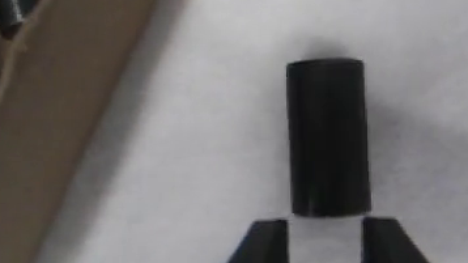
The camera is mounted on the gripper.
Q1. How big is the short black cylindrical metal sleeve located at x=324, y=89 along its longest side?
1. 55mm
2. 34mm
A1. 2. 34mm

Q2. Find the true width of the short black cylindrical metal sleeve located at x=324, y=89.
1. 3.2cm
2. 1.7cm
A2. 2. 1.7cm

